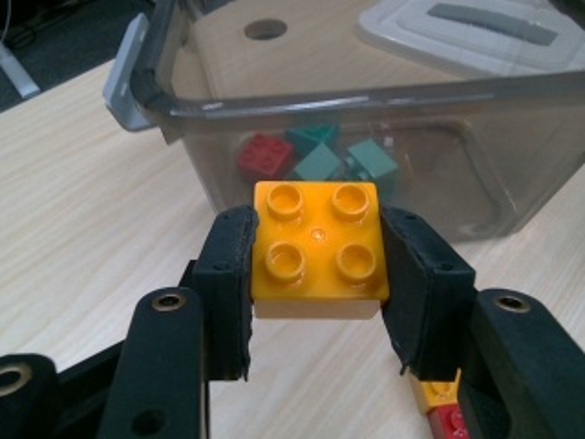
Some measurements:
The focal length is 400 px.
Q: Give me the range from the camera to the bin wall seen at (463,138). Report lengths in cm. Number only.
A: 17.4
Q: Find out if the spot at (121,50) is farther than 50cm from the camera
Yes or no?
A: No
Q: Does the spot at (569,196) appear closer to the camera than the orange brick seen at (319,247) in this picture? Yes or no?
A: No
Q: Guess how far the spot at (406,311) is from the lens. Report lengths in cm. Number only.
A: 8.2
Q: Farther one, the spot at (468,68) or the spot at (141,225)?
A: spot at (468,68)
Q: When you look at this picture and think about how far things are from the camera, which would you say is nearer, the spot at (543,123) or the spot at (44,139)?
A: spot at (543,123)
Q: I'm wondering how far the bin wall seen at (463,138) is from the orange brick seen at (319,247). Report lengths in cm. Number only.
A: 11.0
